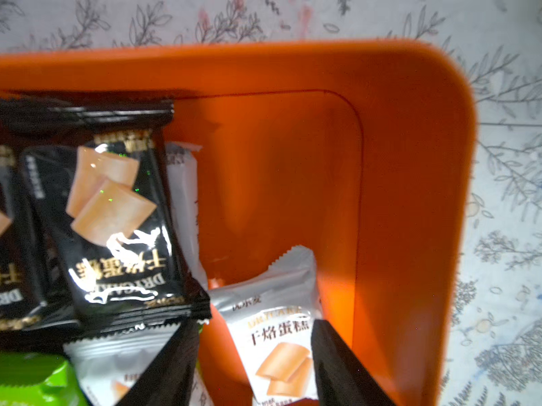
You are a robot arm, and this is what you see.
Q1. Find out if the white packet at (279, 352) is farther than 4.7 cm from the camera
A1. yes

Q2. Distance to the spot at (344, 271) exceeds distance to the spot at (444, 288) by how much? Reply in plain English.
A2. The spot at (344, 271) sits deeper in the scene than the spot at (444, 288), by 6.0 cm.

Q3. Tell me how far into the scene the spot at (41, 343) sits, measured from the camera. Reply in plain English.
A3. From the viewpoint of this photo, the spot at (41, 343) is 8.8 cm away.

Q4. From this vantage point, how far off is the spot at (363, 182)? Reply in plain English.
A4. The distance from the camera to the spot at (363, 182) is 11.3 cm.

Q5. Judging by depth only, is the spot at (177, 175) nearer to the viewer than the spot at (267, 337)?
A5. yes

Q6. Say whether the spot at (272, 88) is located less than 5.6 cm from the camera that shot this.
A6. no

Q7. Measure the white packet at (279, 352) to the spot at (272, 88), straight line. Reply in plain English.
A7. The white packet at (279, 352) and the spot at (272, 88) are 11.5 cm apart.

